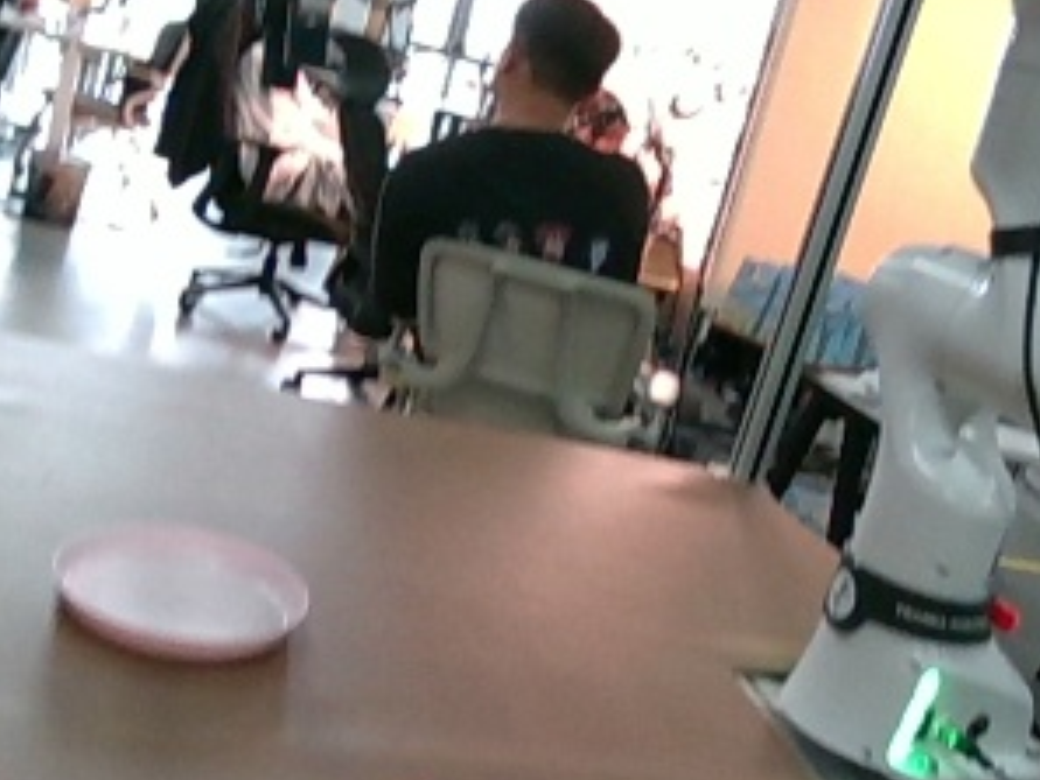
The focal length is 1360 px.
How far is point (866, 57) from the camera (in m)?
1.625
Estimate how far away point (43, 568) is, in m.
0.999
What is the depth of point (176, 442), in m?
1.352
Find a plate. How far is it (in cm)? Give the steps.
Position in the image: (169, 592)
Edge pixels: (61, 592), (306, 592)
Size in pixels = 306 - 61 = 245 px
True size ≈ 18.3 cm
Depth = focal length * true size / size in pixels = 1360 * 18.3 / 245 = 101.6 cm
